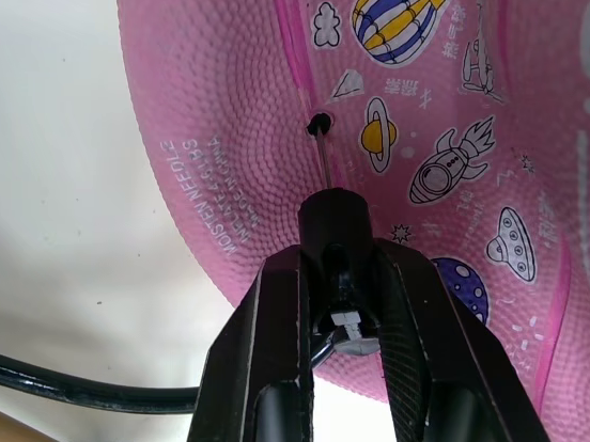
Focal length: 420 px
Tell me: the spot at <564, 83> or the spot at <325, 194>, which is nearer the camera?
Answer:
The spot at <564, 83>.
How far away from the viewer does the spot at <439, 253> sit?
Answer:
108 millimeters.
Which one is more in the foreground, the spot at <524, 38> or the spot at <480, 288>?
Answer:
The spot at <524, 38>.
How far away from the viewer does the spot at <248, 101> sit?
Answer:
90 millimeters.
Camera distance of the spot at <275, 25>?
Answer:
84 millimeters.
